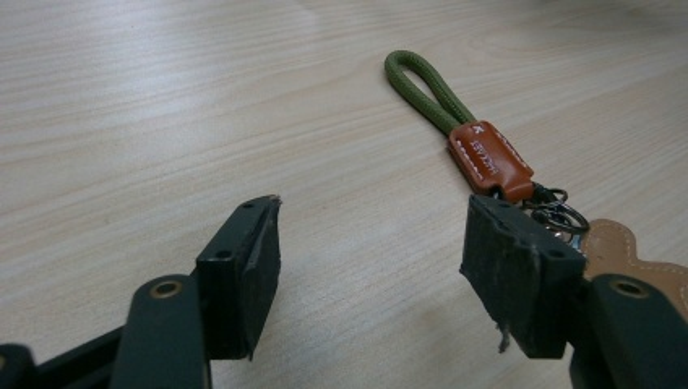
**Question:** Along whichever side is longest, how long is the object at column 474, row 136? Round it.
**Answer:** About 4 centimetres, I think.

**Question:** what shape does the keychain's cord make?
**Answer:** a narrow elongated loop

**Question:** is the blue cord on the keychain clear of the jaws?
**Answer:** The cord is green, and yes, it's clear.

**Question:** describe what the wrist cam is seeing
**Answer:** A keychain lies on a pale wood-grain surface, toward the right side of the view. It has a cord, a leather piece and metal rings, and is partly hidden by the gripper. The two black gripper jaws are open, with clear surface between them.

